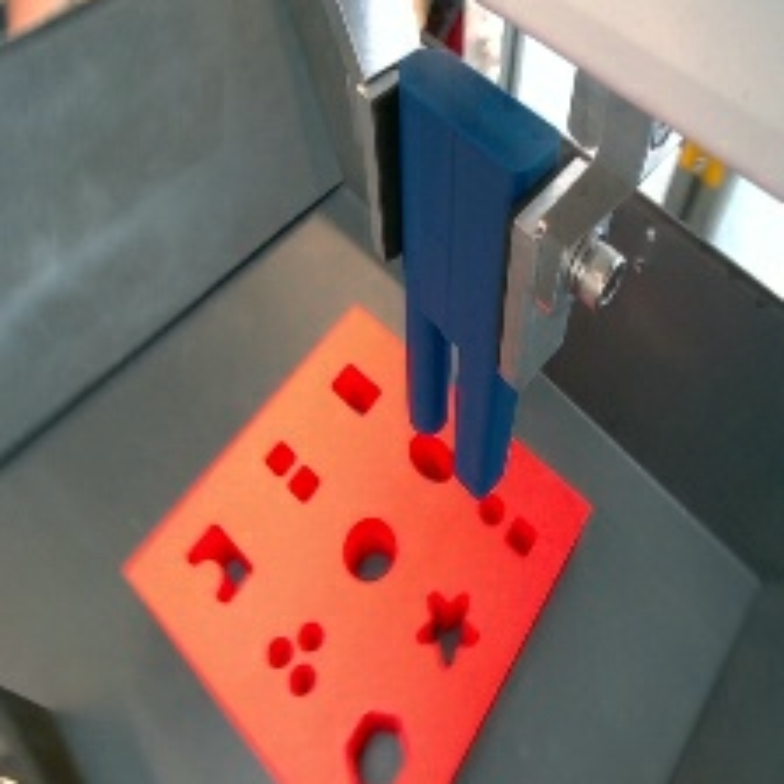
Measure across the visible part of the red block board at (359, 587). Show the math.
Real size: about 23.2 cm
Edge pixels: (213, 462), (492, 701)
Apparent size = sqrt((492 - 213)^2 + (701 - 462)^2) = 367 px
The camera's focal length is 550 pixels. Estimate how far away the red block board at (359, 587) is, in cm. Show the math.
Depth = focal length * real size / apparent size = 550 * 23.2 / 367 = 34.8 cm
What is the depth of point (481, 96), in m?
0.118
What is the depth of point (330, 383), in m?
0.432
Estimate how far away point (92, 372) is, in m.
0.480
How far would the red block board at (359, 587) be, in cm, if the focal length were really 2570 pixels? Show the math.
Depth = focal length * real size / apparent size = 2570 * 23.2 / 367 = 162.5 cm
